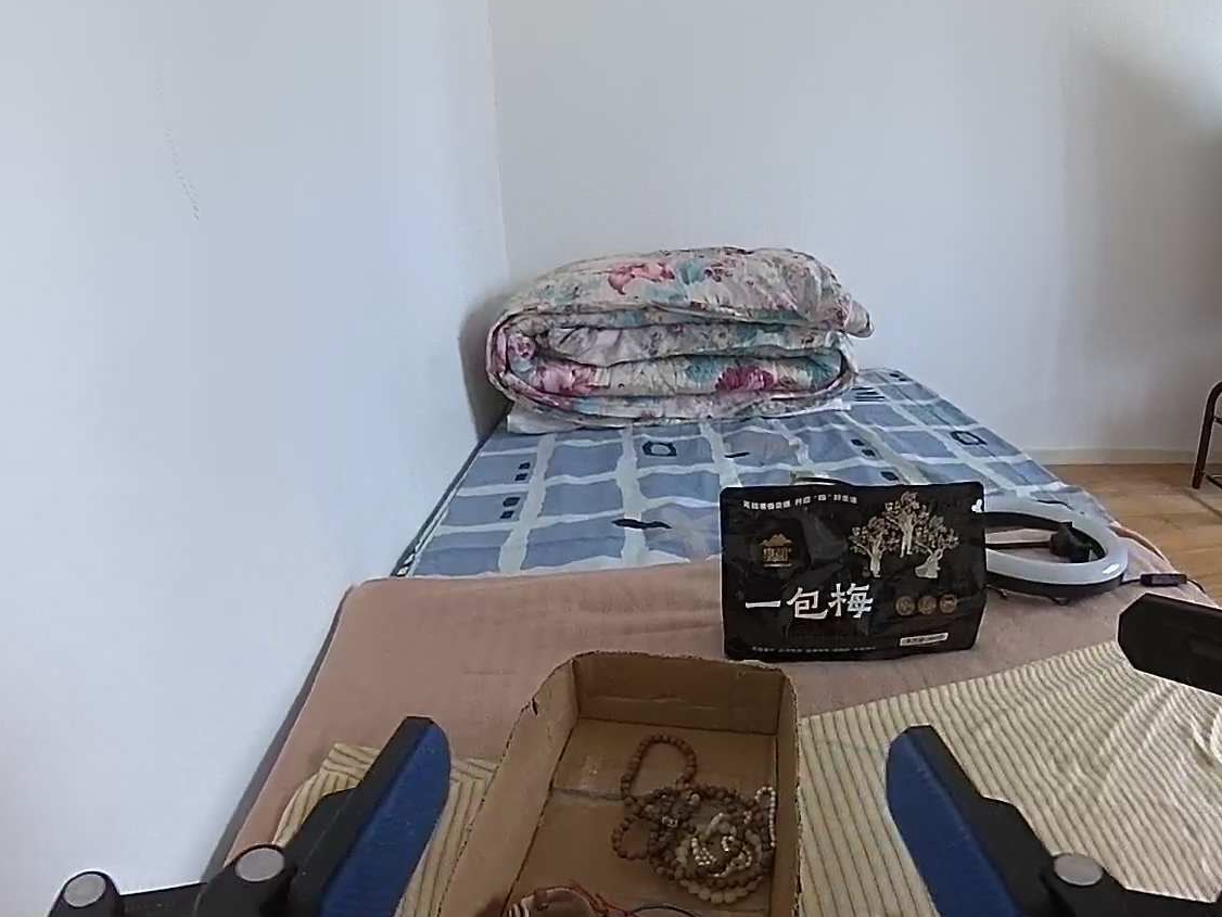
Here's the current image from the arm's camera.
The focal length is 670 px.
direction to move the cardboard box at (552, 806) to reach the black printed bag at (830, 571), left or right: right
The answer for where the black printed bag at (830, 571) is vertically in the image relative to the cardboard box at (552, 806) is up.
